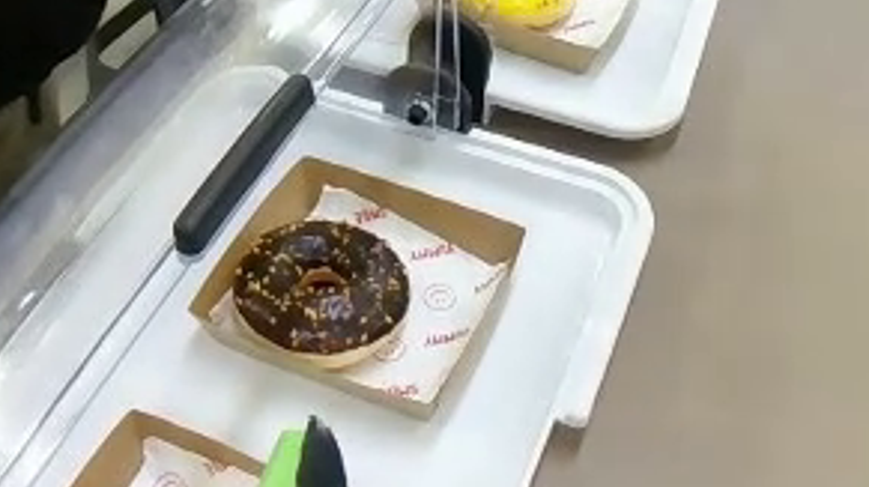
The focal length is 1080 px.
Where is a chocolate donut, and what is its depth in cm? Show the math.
Location: (318, 288)
Edge pixels: (236, 266), (403, 311)
Apparent size = sqrt((403 - 236)^2 + (311 - 266)^2) = 173 px
True size ≈ 9.1 cm
Distance from the camera = focal length * true size / apparent size = 1080 * 9.1 / 173 = 56.8 cm
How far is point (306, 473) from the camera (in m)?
0.141
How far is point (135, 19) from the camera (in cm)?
200.6
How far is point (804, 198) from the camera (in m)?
0.687
